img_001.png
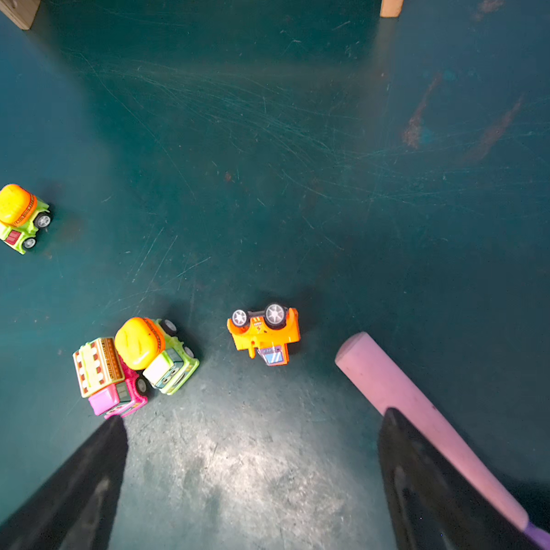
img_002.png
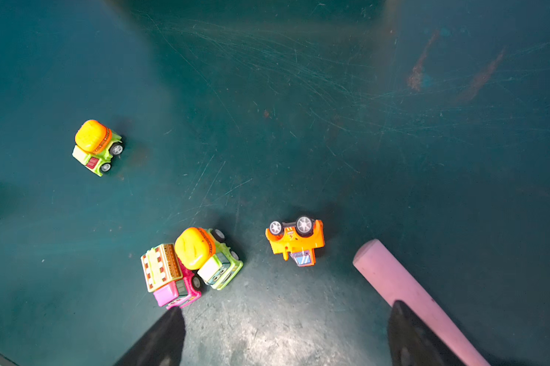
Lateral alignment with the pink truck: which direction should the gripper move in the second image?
left
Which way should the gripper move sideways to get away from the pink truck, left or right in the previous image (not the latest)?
right
